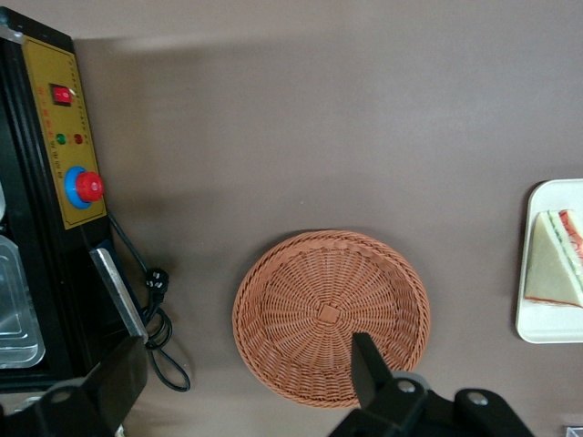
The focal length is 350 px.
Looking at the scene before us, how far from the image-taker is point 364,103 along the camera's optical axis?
0.502 metres

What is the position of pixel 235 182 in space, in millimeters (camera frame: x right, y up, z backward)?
(-88, 62, -534)

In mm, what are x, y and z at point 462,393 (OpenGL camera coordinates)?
(48, -49, -100)

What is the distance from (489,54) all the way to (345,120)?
21.3 centimetres

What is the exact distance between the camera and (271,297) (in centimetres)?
56.1

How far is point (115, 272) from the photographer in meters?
0.481

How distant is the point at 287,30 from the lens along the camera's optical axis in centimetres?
48.5

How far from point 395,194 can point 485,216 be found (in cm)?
14.1

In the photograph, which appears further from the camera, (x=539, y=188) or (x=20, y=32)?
(x=539, y=188)

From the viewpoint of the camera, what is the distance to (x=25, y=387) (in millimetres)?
488

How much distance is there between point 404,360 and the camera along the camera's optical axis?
0.539 meters

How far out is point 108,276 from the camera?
0.472m

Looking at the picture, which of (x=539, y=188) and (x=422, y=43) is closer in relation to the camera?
(x=422, y=43)

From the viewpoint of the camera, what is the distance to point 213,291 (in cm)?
57.7

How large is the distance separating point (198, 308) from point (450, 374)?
1.445ft

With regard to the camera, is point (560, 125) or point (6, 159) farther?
point (560, 125)

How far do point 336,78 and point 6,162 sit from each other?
42.3cm
